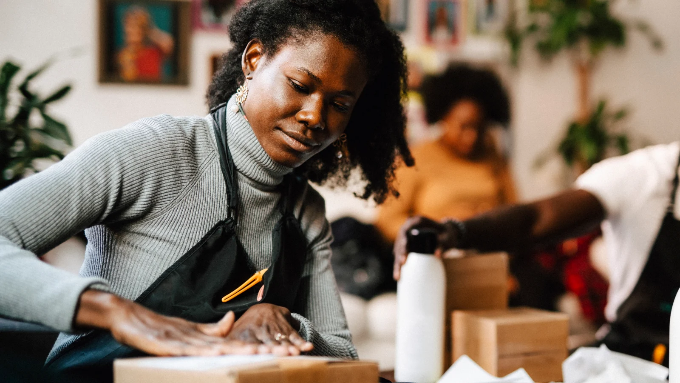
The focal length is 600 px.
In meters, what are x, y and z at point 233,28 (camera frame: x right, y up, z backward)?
(-0.19, 0.29, -1.08)

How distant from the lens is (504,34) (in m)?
3.43

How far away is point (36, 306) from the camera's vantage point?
26.4 inches

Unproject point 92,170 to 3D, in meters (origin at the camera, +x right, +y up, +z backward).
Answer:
(-0.33, 0.03, -0.79)

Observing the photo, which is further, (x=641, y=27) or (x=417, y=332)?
(x=641, y=27)

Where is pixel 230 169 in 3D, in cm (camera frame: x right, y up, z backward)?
(-17, 4, -95)

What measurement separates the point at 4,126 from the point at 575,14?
295 cm

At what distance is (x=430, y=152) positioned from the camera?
117 inches

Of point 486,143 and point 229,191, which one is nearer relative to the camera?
point 229,191

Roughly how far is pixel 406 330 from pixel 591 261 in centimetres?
206

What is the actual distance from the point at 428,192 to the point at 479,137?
460 millimetres

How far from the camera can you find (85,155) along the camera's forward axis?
797mm

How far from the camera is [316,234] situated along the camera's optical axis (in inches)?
42.0

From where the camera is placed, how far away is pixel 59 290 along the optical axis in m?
0.67

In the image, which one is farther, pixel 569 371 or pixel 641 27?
pixel 641 27

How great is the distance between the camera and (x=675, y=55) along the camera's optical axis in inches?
148

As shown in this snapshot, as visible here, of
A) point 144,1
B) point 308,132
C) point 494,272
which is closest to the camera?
point 308,132

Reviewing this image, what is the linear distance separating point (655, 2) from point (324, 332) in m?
3.64

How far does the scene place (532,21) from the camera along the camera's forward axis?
358cm

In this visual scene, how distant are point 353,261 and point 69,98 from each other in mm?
1492

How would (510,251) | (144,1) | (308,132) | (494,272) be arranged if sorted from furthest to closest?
(144,1)
(510,251)
(494,272)
(308,132)

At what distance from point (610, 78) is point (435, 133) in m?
1.30

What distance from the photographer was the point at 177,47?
9.52ft
